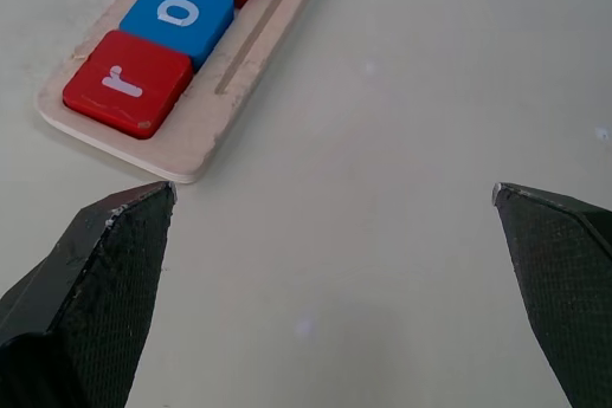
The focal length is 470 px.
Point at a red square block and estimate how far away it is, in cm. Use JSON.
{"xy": [131, 79], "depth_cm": 15.0}
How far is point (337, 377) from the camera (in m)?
0.125
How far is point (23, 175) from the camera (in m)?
0.142
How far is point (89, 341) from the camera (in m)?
0.063
